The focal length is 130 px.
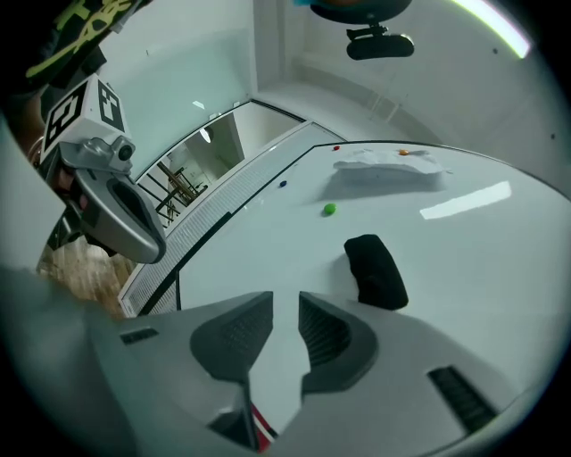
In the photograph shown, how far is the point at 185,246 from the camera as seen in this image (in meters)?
0.623

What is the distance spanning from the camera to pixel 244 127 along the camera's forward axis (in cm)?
147.1

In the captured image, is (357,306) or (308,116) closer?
(357,306)

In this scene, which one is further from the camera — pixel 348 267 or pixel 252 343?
pixel 348 267

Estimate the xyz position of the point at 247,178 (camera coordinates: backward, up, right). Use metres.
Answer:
(-0.806, 0.310, -0.237)

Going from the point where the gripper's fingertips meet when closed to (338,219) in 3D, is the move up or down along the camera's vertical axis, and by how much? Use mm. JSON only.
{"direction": "up", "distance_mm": 69}

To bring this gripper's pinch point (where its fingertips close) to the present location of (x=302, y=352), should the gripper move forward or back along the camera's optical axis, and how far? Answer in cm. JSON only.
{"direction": "forward", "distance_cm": 2.3}

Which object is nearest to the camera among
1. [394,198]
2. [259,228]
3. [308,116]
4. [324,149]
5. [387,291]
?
[387,291]

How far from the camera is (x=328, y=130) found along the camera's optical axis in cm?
102.0

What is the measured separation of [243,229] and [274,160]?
2.254ft

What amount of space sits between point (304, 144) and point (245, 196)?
658 mm

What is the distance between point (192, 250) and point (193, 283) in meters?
0.153

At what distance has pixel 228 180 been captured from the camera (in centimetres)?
79.3

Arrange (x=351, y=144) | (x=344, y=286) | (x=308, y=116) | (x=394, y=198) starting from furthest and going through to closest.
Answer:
(x=308, y=116), (x=351, y=144), (x=394, y=198), (x=344, y=286)

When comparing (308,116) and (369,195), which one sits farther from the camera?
(308,116)

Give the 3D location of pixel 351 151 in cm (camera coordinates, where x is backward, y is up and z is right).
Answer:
(-39.9, 26.0, 22.9)

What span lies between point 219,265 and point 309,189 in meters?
0.316

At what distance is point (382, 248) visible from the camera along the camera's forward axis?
150 millimetres

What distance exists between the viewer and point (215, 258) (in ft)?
1.140

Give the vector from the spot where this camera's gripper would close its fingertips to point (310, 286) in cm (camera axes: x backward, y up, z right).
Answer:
(-8.3, -3.5, 4.5)

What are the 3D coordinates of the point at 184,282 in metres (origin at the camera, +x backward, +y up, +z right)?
(-0.340, -0.170, -0.310)

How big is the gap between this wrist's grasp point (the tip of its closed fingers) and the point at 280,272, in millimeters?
127

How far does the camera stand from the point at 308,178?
41.1 cm

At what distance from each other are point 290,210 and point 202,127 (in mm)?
1558

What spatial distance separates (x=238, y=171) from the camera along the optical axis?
82.2 centimetres

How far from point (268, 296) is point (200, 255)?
0.399 m

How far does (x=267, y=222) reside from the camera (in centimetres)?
35.2
